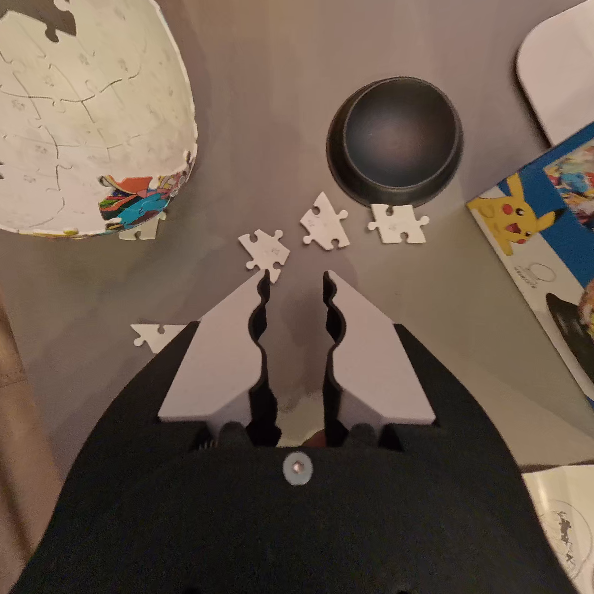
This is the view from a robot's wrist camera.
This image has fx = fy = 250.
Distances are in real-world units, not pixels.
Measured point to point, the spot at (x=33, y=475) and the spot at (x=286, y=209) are 28 centimetres apart.
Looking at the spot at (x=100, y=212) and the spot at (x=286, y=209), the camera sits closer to the spot at (x=100, y=212).
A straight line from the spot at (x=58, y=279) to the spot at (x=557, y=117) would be 36 centimetres long.
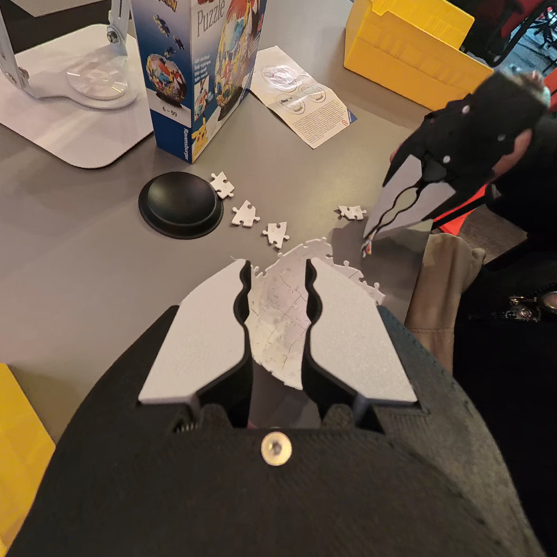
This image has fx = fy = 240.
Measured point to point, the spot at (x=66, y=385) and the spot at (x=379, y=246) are 38 centimetres apart.
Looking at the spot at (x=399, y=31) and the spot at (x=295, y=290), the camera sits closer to the spot at (x=295, y=290).
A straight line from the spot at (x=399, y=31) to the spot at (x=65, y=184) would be 59 centimetres long.
